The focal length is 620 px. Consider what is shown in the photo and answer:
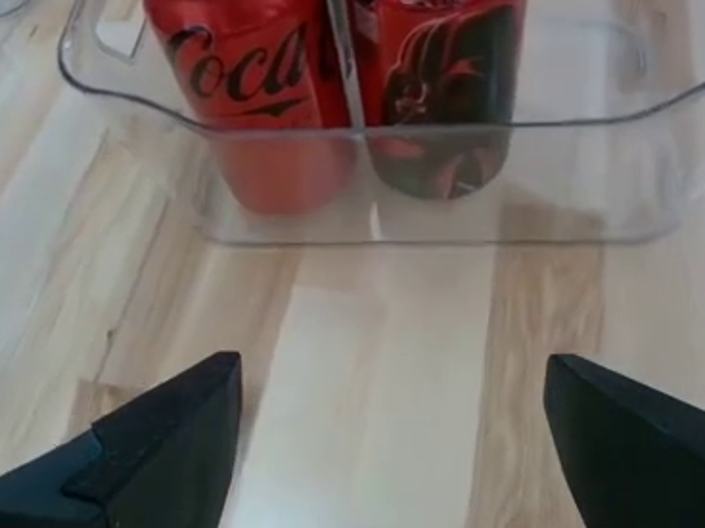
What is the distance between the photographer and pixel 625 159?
0.23 metres

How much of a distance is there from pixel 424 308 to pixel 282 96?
0.11 m

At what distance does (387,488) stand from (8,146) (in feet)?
0.95

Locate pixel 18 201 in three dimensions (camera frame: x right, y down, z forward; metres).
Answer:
(-0.182, -0.034, 0.331)

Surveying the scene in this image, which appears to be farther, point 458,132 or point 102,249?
point 102,249

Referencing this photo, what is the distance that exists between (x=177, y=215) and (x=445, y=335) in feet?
0.48

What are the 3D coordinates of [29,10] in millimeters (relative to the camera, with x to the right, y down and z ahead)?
(-220, -173, 417)

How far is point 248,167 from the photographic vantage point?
239 mm

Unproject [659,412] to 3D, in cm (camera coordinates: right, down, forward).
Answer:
(4.0, 1.9, 8.1)

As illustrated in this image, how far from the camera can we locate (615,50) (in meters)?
0.34

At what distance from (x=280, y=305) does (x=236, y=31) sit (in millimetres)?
121

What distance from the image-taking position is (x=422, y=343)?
0.864ft

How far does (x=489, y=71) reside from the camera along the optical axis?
0.742 feet

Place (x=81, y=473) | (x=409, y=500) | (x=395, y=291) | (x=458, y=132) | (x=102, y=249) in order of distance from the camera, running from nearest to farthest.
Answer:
(x=81, y=473)
(x=458, y=132)
(x=409, y=500)
(x=395, y=291)
(x=102, y=249)

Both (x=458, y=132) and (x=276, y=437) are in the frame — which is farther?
(x=276, y=437)

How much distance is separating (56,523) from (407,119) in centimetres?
21.4

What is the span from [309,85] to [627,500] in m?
0.19

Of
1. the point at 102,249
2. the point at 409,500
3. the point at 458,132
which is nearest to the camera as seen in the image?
the point at 458,132

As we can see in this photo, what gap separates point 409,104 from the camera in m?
0.24

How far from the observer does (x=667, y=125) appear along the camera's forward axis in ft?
0.67

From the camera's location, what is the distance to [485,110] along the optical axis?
241 millimetres

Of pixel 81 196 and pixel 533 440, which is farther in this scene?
pixel 81 196

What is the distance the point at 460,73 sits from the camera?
223mm
